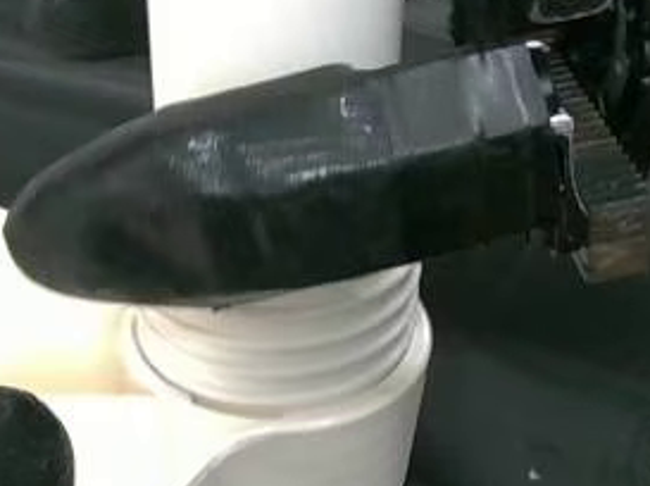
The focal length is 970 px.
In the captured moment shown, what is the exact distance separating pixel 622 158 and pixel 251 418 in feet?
0.258

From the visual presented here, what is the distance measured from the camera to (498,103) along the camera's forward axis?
0.115 metres

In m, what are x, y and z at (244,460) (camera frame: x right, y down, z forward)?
(-0.014, 0.038, 0.164)

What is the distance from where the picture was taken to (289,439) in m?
0.165

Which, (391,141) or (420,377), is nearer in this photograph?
(391,141)

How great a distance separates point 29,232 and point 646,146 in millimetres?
88

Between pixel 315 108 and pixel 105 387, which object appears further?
pixel 105 387

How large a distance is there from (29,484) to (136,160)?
4.3 cm

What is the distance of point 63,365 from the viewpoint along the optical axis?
0.635 ft

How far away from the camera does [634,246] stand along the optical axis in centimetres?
11.3

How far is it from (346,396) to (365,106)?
0.069 metres

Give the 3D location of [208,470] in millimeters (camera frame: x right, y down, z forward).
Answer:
(-20, 38, 158)

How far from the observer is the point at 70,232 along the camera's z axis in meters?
0.120

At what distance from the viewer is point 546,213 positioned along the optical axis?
118 mm

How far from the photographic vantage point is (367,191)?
0.360 ft

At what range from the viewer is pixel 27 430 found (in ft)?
0.289

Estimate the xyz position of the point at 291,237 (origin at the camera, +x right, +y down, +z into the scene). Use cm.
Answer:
(-0.4, 0.0, 11.0)

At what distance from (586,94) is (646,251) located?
0.031 meters

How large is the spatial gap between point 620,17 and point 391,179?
0.045m

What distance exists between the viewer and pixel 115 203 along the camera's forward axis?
0.376 feet
